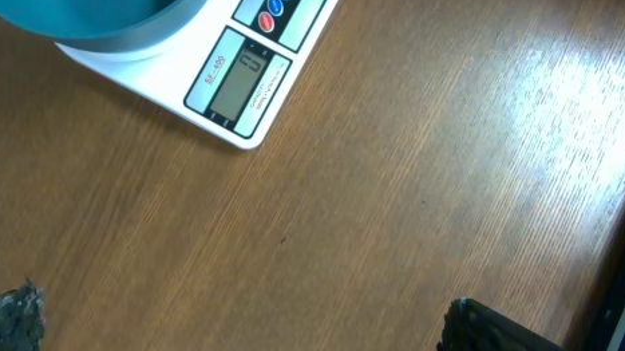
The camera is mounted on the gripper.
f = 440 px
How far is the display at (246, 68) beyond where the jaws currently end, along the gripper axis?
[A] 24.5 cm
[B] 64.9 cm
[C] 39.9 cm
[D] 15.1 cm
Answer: A
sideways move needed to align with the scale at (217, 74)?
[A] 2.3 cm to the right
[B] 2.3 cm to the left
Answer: B
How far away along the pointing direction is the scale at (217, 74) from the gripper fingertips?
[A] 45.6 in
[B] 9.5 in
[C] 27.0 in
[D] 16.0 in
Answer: B
